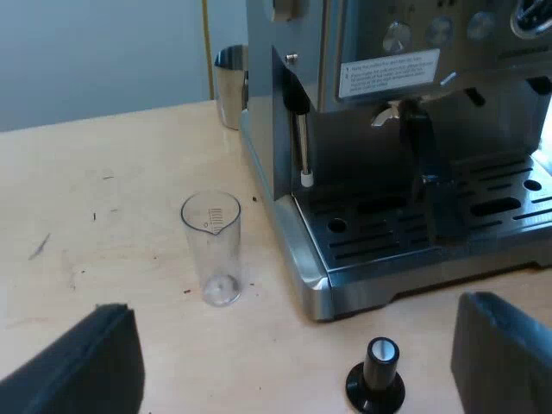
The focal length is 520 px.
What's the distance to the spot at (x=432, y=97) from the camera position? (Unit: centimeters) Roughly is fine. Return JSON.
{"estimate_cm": 39}
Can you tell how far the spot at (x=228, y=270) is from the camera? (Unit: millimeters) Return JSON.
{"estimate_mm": 480}
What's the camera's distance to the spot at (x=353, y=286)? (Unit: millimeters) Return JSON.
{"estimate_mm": 468}
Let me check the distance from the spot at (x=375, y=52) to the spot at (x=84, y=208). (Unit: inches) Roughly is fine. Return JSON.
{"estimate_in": 16}
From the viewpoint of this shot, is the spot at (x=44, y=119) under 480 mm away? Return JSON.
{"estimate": false}
